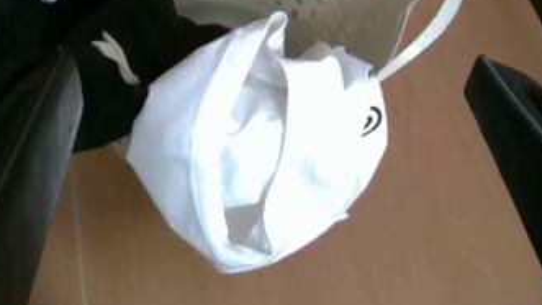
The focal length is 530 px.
Of the spot at [347, 112] and the spot at [118, 192], the one in front from the camera's view is the spot at [347, 112].
The spot at [400, 177] sits 81.3cm from the camera.
Seen from the camera, the spot at [208, 10] lies at a depth of 82.5cm.
From the viewpoint of this photo, the spot at [387, 232] is 77.6cm away.
From the lens, the spot at [271, 191] is about 44.0cm away.
Measured point to point, the spot at [271, 191] and the spot at [347, 112] are 8.9cm apart.
The camera sees the spot at [192, 125] at a depth of 41.6cm.
